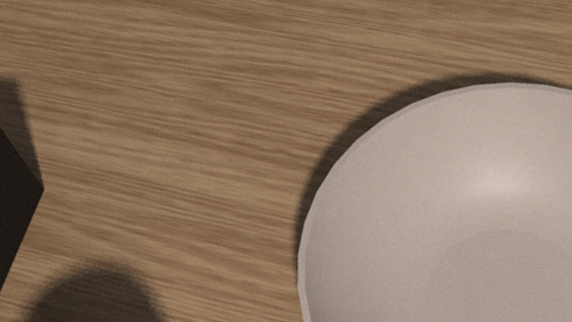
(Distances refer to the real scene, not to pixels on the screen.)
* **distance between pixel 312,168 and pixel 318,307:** 10.2 centimeters
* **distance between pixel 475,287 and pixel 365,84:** 13.0 centimeters
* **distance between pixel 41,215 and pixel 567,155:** 26.4 centimeters
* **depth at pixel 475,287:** 43.6 centimeters
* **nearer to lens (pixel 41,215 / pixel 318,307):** Pixel 318,307
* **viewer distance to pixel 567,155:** 44.2 centimeters
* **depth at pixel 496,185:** 45.4 centimeters
